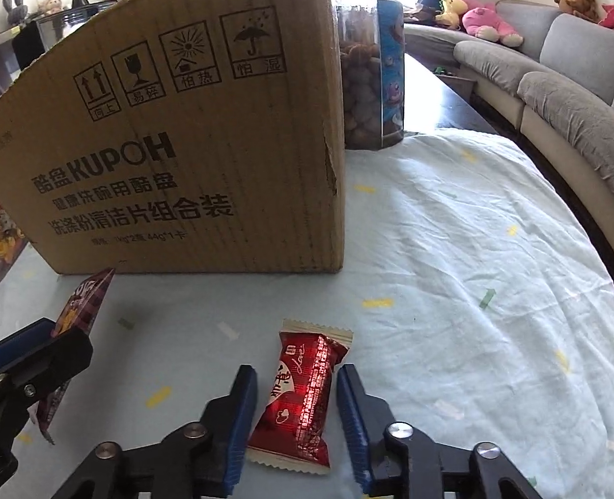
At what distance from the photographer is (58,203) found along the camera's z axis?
129 millimetres

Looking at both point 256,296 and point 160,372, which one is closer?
point 160,372

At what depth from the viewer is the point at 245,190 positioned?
121 millimetres

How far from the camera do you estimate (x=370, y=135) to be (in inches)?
9.70

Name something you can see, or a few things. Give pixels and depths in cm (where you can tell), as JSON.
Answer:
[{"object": "red wrapped snack", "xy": [301, 395], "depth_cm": 10.1}, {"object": "blue label", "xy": [392, 72], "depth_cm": 21.3}, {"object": "grey sofa", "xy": [586, 115]}, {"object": "box", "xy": [193, 150], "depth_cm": 10.7}]

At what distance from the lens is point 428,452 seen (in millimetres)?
61

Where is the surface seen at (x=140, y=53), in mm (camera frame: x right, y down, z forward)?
(-54, -69, 75)

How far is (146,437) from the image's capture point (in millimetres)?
105

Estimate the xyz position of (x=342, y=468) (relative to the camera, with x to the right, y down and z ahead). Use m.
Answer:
(0.015, 0.083, 0.093)

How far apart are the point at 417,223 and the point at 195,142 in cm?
13.9

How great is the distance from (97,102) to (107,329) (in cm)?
13.1

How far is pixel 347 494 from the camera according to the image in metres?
0.085

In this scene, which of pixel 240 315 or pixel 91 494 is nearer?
pixel 91 494

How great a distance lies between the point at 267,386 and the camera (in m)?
0.121

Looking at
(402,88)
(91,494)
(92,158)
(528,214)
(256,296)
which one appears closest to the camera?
(91,494)

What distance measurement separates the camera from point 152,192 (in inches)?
4.87

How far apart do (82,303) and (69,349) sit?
0.080 ft

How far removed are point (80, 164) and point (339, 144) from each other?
0.385 ft
